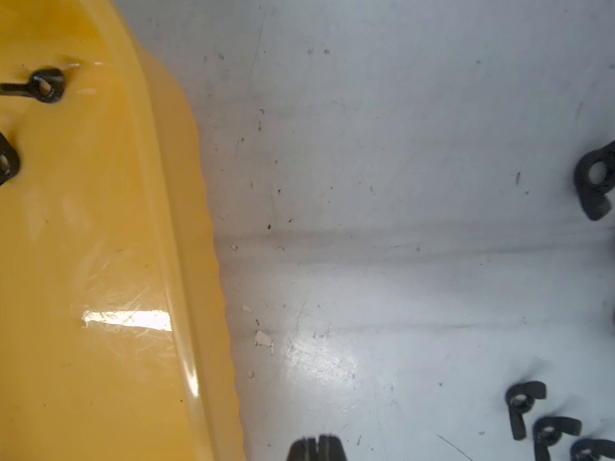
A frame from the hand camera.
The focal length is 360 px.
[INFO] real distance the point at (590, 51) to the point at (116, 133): 19.0 centimetres.
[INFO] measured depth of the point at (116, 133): 15.6 centimetres.
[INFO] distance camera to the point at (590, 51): 13.7 centimetres.
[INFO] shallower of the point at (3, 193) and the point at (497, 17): The point at (497, 17).
